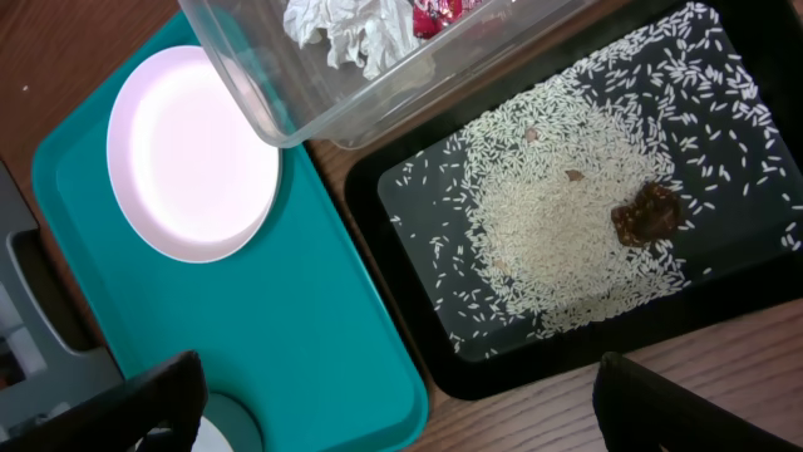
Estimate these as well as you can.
What is the Euclidean distance from the gripper fingertips to the red wrapper seen at <428, 25> (centimeters)? Reply in plain English.
It's 24.1 centimeters.
How far is the black tray seen at <762, 29> from my fingertips (centimeters)? Reply in plain English.
The fingertips are 29.8 centimeters from the black tray seen at <762, 29>.
